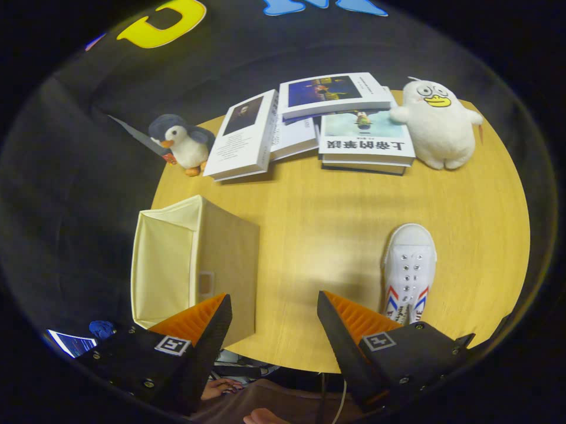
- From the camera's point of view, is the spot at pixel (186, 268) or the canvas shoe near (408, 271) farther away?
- I'd go with the spot at pixel (186, 268).
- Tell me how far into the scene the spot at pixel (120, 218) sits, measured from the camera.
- I'd estimate 0.750 metres.
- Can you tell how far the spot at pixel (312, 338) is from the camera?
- 0.287 metres.
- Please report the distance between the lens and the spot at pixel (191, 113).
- 0.680 metres, roughly.
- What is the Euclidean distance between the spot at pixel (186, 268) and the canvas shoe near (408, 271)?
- Looks like 0.471 metres.
